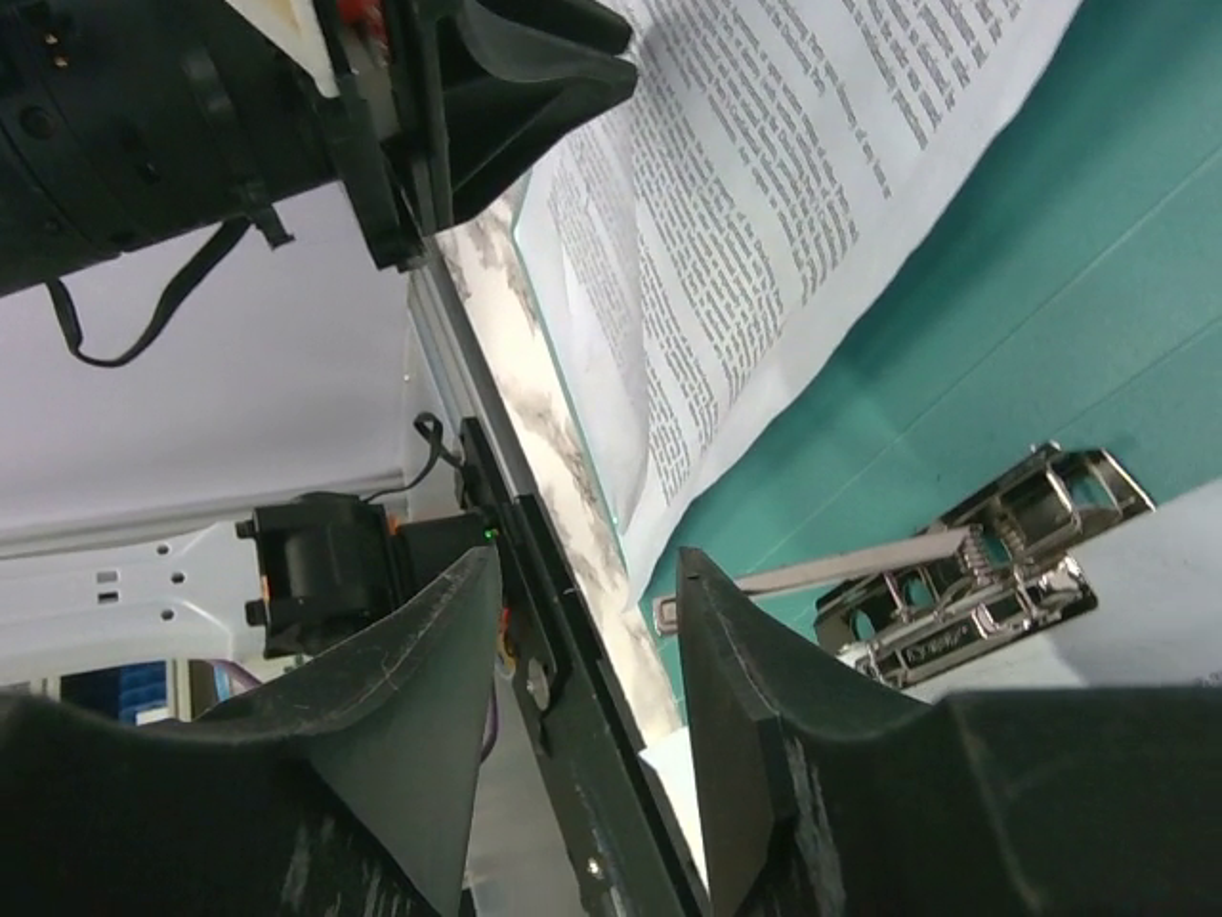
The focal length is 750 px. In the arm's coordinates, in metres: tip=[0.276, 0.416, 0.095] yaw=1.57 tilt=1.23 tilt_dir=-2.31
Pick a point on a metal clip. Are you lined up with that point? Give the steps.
Metal clip: pixel (974, 562)
Going straight down, the gripper lands at: (877, 516)
Offset right in the image ≈ 0.032 m
Offset up in the image ≈ -0.003 m
Image right, in the arm's axes = (cos(yaw), sin(yaw)) = (cos(1.57), sin(1.57)) = (0.001, 1.000)
Image up, in the arm's axes = (-sin(yaw), cos(yaw)) = (-1.000, 0.001)
Move = offset right * image right + offset up * image up = 0.032 * (0.001, 1.000) + (-0.003) * (-1.000, 0.001) = (0.003, 0.032) m
Goal = tip + move = (0.276, 0.416) + (0.003, 0.032) = (0.279, 0.448) m
Length of the move = sqrt(0.003^2 + 0.032^2) = 0.032 m
Lined up (within 0.02 m)? 0.032 >= 0.02, so no
